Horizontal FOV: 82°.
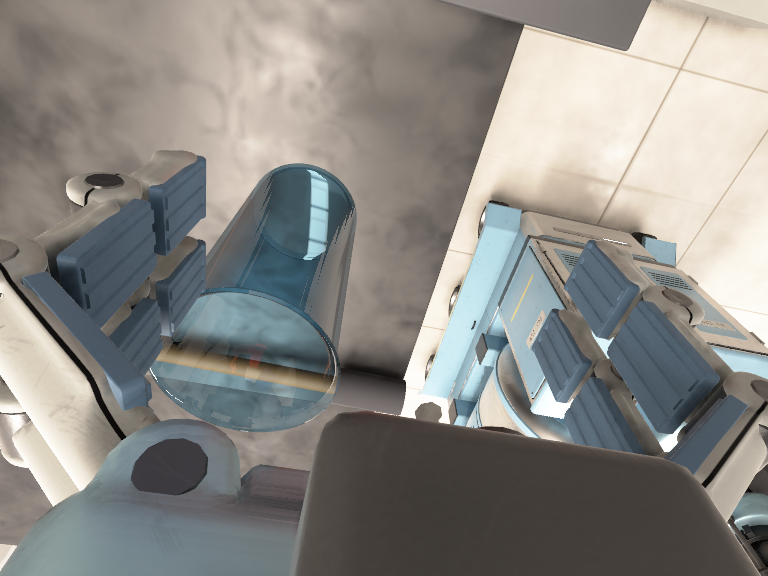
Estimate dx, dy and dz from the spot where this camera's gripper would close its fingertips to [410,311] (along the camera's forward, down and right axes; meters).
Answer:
(0.219, 0.028, 0.020)

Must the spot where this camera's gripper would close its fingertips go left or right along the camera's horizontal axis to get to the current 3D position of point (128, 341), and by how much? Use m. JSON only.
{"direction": "left", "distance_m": 0.062}

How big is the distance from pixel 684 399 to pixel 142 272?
0.125m

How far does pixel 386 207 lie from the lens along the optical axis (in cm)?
31.9

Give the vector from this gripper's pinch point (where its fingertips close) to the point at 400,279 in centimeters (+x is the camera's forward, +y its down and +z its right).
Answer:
(20.2, 0.1, 1.1)

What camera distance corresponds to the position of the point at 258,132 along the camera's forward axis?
0.291 metres

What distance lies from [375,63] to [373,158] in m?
0.057

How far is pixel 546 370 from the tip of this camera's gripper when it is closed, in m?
0.066

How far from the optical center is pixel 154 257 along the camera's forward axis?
108 millimetres

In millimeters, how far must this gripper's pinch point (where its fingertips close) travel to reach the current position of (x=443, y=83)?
174

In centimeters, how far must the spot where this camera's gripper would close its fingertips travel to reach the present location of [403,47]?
17.6

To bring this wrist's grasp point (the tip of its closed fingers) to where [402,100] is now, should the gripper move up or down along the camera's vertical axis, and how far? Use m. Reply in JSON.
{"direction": "up", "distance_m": 0.110}

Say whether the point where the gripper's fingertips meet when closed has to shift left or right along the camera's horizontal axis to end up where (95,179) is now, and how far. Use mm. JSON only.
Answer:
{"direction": "left", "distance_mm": 67}

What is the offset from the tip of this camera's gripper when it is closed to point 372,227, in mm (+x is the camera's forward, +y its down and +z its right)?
(178, -36, -10)

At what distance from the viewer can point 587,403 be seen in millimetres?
129

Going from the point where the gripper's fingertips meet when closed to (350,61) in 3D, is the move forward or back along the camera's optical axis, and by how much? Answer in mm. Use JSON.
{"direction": "forward", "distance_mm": 118}

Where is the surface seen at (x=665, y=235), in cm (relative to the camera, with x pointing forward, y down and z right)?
(132.0, -15.6, 83.5)

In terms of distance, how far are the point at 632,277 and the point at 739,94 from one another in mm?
1362

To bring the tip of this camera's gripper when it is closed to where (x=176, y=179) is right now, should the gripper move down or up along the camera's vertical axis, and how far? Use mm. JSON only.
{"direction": "up", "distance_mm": 20}

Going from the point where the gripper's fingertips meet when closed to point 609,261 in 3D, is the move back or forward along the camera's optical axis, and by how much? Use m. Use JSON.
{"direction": "back", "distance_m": 0.018}
